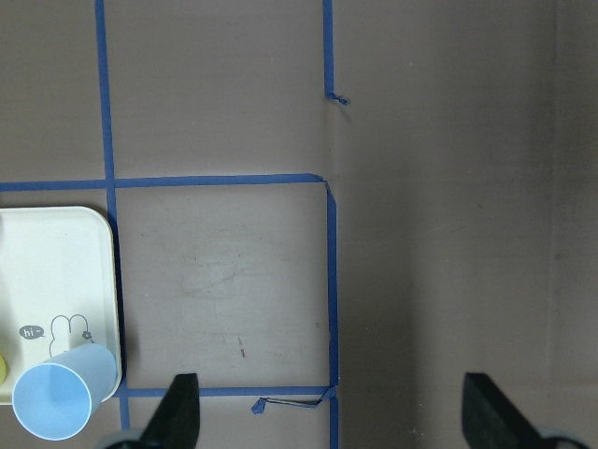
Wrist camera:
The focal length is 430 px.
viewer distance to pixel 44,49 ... 46 centimeters
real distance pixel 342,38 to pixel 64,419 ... 48 centimeters
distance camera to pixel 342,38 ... 45 centimeters
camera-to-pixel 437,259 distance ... 47 centimeters
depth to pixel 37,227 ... 48 centimeters
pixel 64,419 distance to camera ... 44 centimeters
